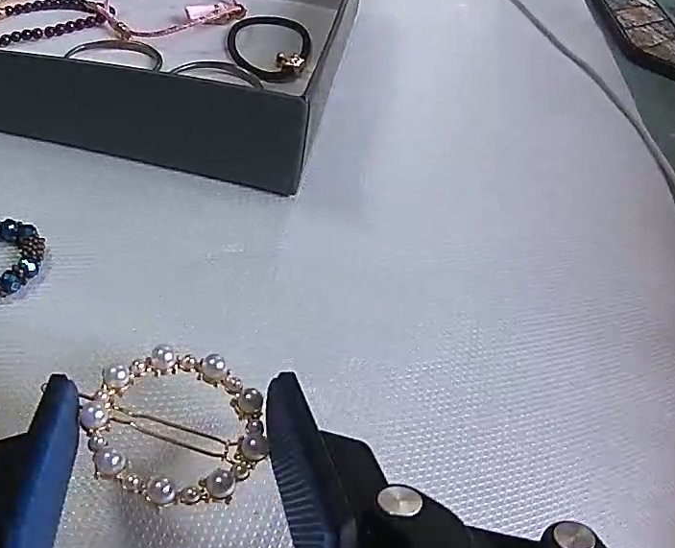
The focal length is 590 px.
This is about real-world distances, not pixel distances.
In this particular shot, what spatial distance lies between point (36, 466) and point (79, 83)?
149 mm

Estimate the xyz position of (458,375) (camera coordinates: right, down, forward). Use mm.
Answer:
(37, 30, 172)

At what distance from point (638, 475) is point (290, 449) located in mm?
124

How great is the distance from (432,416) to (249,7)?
244 millimetres

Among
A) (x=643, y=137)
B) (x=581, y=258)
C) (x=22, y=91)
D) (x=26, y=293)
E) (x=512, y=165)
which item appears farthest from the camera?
(x=643, y=137)

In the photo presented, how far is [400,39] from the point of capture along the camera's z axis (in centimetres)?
30.3

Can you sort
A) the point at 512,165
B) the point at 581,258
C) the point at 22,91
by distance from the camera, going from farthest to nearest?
the point at 512,165 → the point at 581,258 → the point at 22,91

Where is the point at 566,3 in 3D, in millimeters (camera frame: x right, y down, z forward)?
(189, -198, 399)

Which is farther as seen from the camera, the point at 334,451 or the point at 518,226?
the point at 518,226

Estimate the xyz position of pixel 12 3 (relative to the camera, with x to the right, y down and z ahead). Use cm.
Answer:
(-18.2, -16.1, 28.0)

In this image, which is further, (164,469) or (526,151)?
(526,151)

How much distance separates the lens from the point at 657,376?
0.609 feet

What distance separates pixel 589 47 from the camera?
1.149ft

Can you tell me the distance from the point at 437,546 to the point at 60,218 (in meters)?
0.163

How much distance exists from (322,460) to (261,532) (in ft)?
0.178

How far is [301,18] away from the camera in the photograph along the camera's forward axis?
29.8 centimetres

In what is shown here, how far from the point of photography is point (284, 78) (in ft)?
0.824

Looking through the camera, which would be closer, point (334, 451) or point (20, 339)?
point (334, 451)

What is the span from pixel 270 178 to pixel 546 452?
5.02 inches

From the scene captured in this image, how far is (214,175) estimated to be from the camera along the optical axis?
20.5 cm

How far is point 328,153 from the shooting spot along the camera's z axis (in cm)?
22.7

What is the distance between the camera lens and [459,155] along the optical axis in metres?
0.242

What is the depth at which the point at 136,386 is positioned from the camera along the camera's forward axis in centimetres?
15.0
